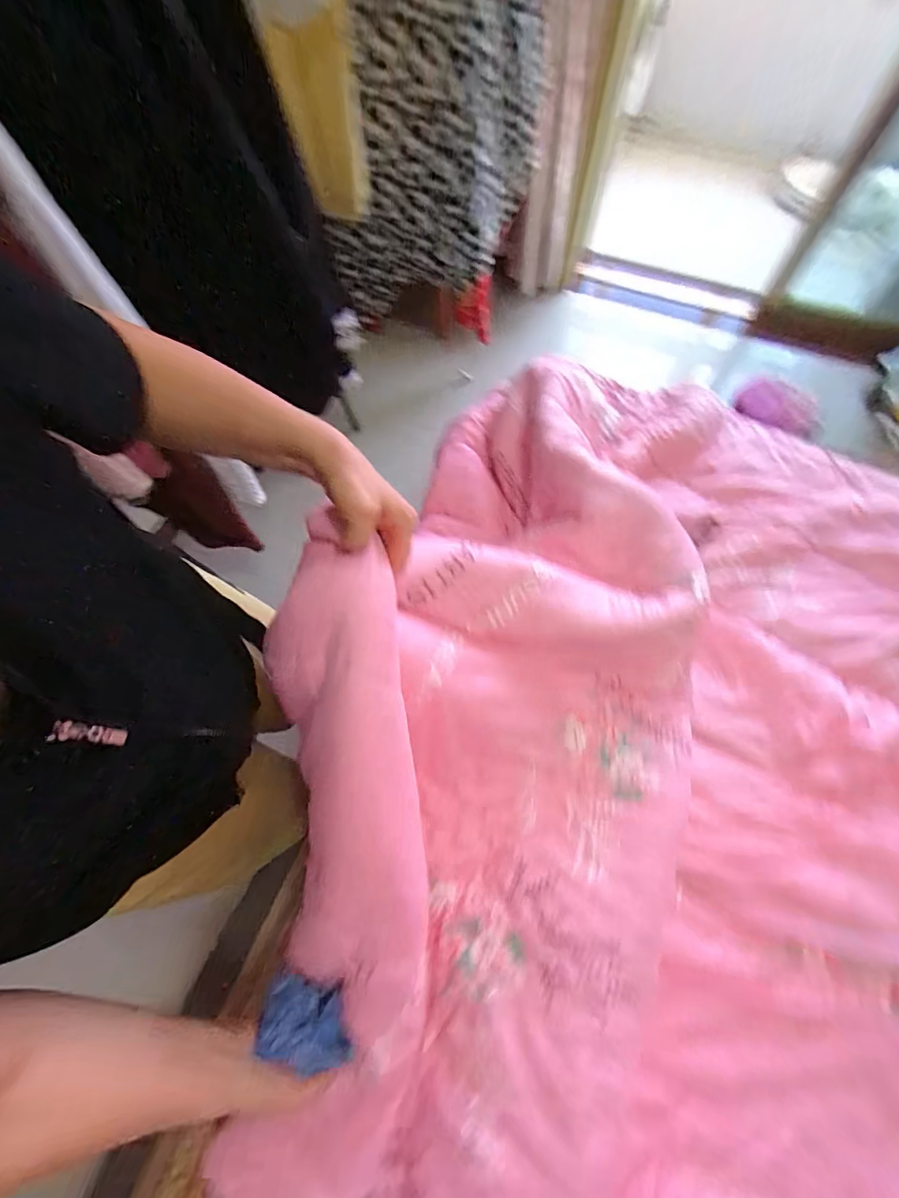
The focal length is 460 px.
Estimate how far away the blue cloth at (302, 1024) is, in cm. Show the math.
Edge pixels: (301, 974), (302, 1077)
Real span ≈ 10.1 cm
Span in pixels = sqrt((302 - 301)^2 + (1077 - 974)^2) = 103 px
Depth = focal length * real span / span in pixels = 460 * 10.1 / 103 = 45.1 cm
